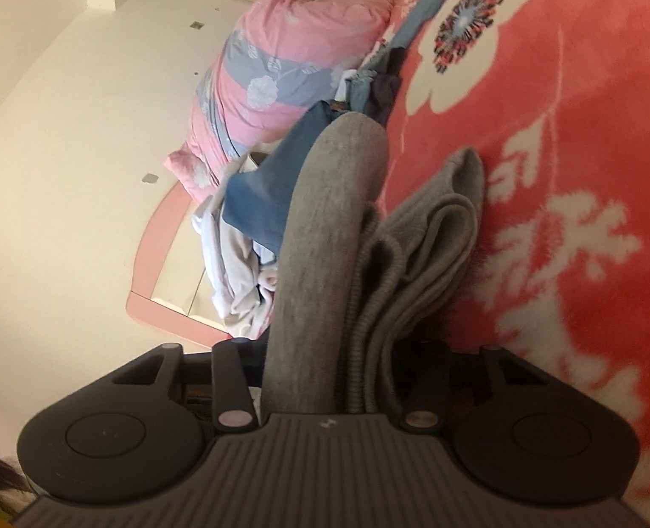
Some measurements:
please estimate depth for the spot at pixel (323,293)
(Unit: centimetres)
approx. 8.3 centimetres
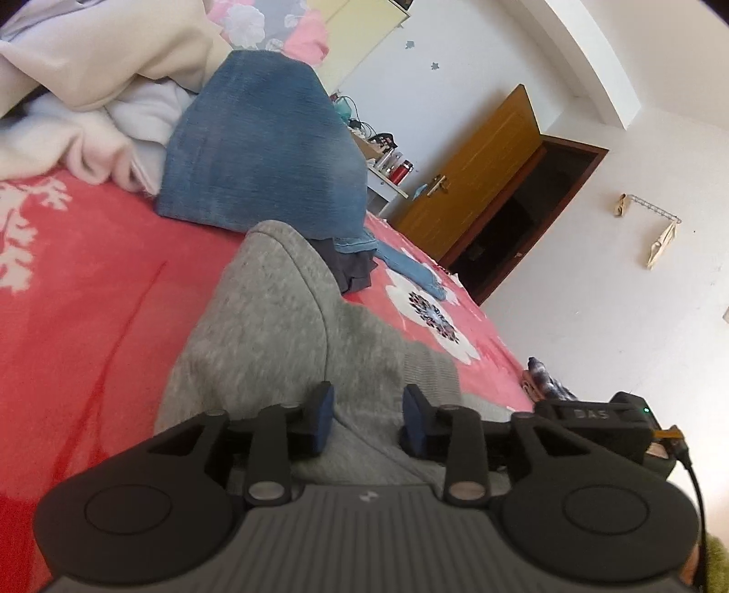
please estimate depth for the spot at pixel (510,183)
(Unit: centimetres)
approx. 269.9 centimetres
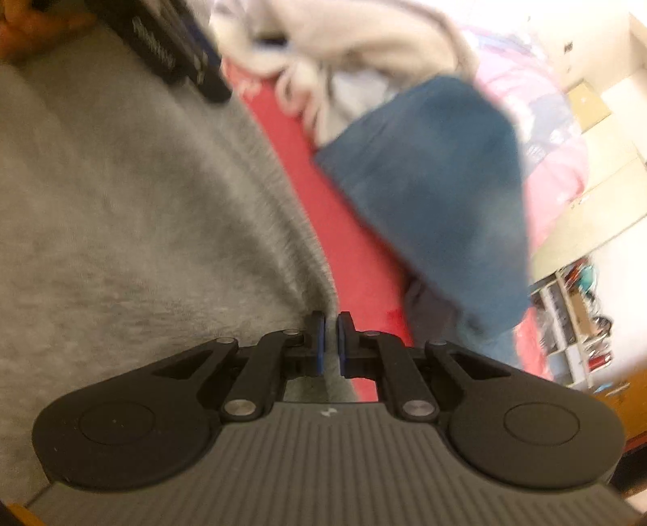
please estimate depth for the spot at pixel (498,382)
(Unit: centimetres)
approx. 6.6 centimetres
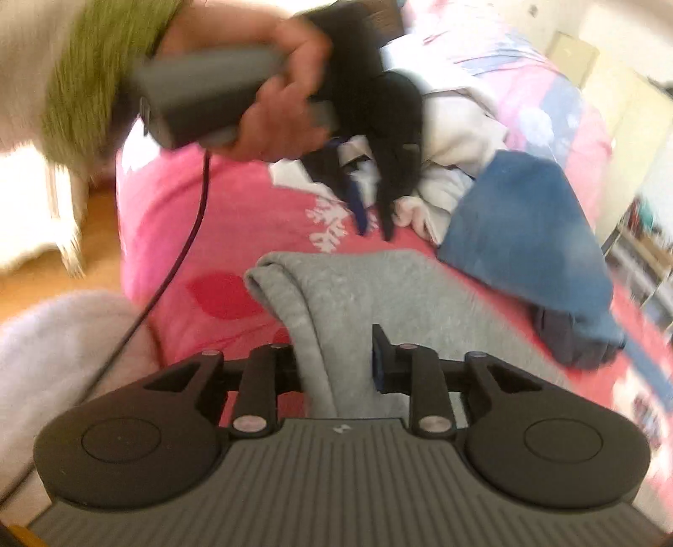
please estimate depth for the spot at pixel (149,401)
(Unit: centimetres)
approx. 6.1 centimetres
